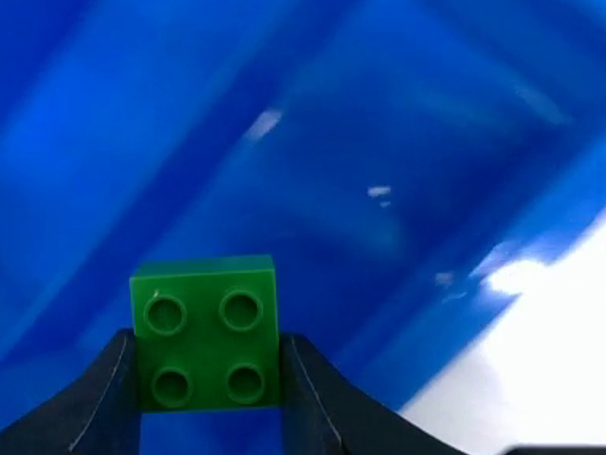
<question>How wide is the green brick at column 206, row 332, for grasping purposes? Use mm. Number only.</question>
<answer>30</answer>
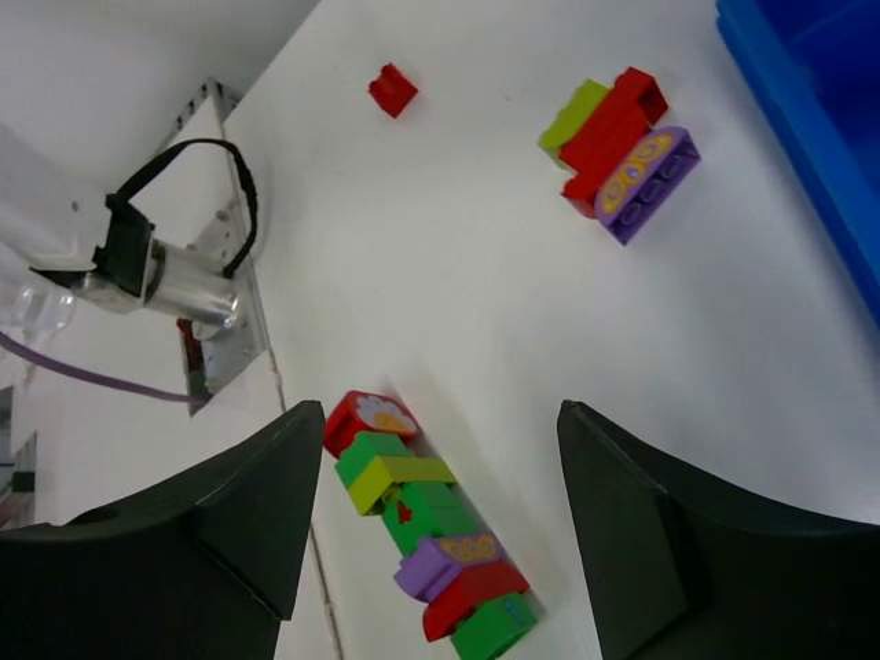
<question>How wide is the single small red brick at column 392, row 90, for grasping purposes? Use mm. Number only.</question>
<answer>32</answer>
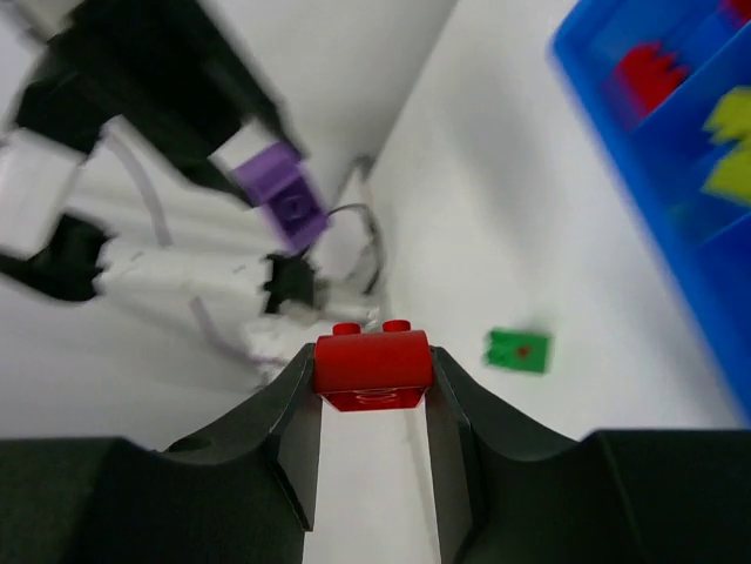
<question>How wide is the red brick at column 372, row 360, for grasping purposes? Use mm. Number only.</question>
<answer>32</answer>
